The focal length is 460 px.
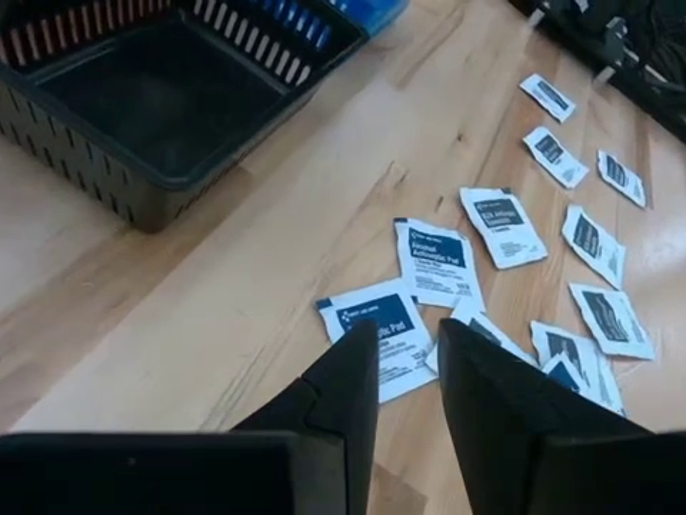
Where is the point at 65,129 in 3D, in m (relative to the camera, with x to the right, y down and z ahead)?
(-0.085, -0.039, 0.146)

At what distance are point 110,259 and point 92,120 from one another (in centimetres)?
6.8

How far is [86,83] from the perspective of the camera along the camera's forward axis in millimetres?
211

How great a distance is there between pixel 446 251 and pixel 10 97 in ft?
0.648

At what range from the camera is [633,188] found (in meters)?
0.408

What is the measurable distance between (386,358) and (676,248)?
32.9 centimetres

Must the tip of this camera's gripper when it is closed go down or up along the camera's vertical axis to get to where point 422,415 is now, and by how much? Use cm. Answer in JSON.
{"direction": "down", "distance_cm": 4.7}

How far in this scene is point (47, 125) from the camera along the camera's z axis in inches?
5.91

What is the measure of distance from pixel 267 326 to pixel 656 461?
0.161 meters

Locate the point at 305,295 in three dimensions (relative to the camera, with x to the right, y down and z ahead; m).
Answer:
(-0.016, 0.016, 0.202)

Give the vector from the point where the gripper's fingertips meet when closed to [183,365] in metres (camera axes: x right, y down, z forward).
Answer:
(-0.072, 0.018, 0.057)

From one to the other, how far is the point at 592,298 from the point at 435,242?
119 millimetres

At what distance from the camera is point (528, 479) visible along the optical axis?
0.195 feet

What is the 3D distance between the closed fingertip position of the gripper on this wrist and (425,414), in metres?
0.100

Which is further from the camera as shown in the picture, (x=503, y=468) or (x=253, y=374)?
(x=253, y=374)

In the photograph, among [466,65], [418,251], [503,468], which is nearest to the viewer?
[503,468]

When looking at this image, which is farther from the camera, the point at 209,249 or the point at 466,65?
the point at 466,65

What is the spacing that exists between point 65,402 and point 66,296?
0.119ft

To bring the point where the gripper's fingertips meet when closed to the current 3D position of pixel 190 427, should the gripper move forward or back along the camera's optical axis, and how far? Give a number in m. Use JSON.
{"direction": "forward", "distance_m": 0.048}

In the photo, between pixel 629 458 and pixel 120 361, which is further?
pixel 120 361

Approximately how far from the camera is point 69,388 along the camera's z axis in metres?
0.148

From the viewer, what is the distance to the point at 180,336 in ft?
0.560

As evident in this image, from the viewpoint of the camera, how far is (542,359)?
0.240 m

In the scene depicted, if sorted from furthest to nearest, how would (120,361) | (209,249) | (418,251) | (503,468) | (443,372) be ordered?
(418,251) > (209,249) > (120,361) > (443,372) > (503,468)

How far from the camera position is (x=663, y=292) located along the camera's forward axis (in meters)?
0.333

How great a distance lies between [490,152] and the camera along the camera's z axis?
333 millimetres

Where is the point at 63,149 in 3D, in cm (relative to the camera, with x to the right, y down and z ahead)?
(-9.2, -3.6, 15.8)
